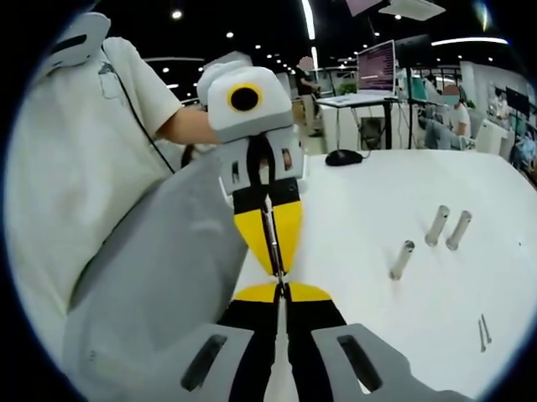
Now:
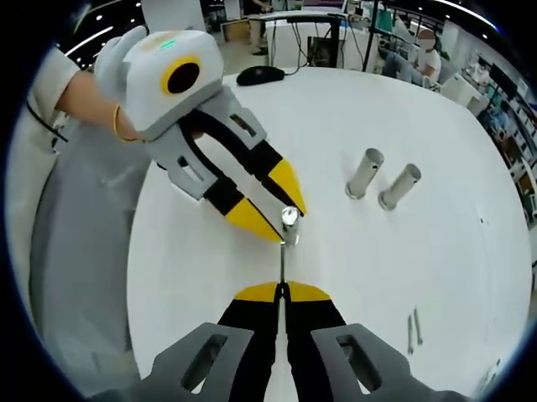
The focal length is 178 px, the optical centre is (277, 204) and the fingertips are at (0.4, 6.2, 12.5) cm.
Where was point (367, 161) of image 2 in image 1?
[440, 213]
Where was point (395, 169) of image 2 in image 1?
[453, 222]
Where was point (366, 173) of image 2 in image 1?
[438, 224]
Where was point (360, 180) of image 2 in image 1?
[434, 231]
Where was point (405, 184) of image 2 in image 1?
[462, 227]
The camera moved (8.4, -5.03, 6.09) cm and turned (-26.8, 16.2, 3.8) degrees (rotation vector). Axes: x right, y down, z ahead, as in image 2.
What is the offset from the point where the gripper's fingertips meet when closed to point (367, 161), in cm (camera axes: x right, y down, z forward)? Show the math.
Same point in image 1: (440, 213)
Lens distortion: too large to triangulate
Estimated depth ≈ 14.2 cm
Right of the camera ≈ 8.1 cm
Down from the camera ≈ -3.9 cm
Offset = (right, down, depth) - fingertips = (8.1, -3.9, 14.2) - (0.4, 6.2, 12.5) = (7.7, -10.1, 1.7) cm
Is that point where the fingertips would close? no
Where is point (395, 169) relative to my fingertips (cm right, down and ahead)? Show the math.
Same point in image 1: (453, 222)
Lens distortion: too large to triangulate
Estimated depth ≈ 20.7 cm
Right of the camera ≈ 16.6 cm
Down from the camera ≈ -5.0 cm
Offset = (right, down, depth) - fingertips = (16.6, -5.0, 20.7) - (0.4, 6.2, 12.5) = (16.2, -11.2, 8.2) cm
Is that point where the fingertips would close? no
